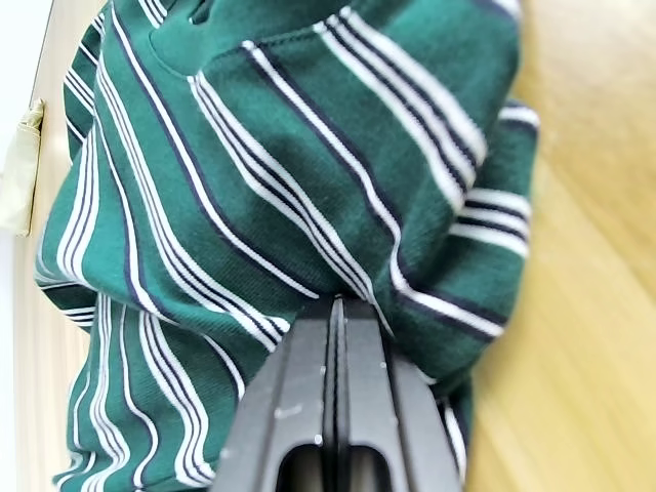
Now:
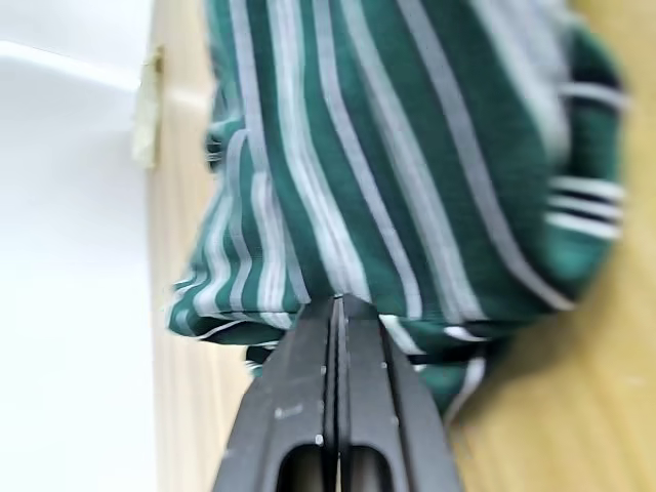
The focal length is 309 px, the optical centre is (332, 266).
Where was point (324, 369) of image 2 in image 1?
on the gripper
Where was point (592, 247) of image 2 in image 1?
moved
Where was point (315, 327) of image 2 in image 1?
on the gripper
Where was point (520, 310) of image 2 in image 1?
moved
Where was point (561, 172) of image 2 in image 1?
moved
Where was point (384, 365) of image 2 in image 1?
on the gripper
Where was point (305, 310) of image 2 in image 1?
on the gripper
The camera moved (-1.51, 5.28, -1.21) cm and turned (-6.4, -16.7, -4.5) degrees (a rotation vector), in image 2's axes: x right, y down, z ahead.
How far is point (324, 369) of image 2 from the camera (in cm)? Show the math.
Match in image 1: it moves with the camera, so can't triangulate
Estimated depth: about 6.0 cm
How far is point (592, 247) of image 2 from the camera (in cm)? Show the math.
Match in image 1: it moved, so can't triangulate
Estimated depth: about 7.0 cm
